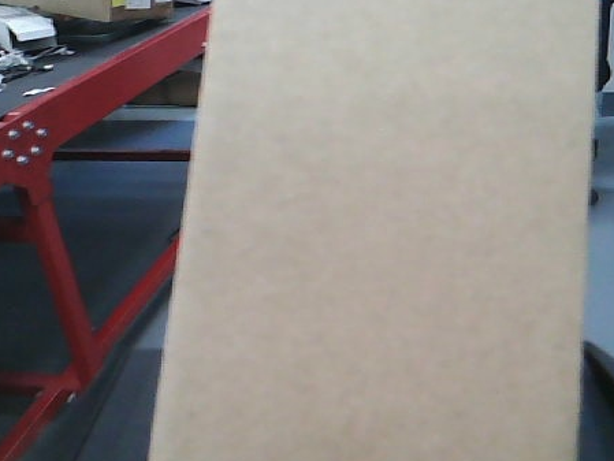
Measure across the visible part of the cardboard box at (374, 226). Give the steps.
Actual span: about 4.8 cm
Opposite edges: (183, 217), (586, 237)
Span in pixels = sqrt((586 - 183)^2 + (237 - 217)^2) = 403 px
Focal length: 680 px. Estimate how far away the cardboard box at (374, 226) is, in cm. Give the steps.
Depth = focal length * actual span / span in pixels = 680 * 4.8 / 403 = 8.1 cm
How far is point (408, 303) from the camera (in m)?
0.078
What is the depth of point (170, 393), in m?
0.076
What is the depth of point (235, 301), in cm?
7.8
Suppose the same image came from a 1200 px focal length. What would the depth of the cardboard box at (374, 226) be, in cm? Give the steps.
Depth = focal length * actual span / span in pixels = 1200 * 4.8 / 403 = 14.3 cm
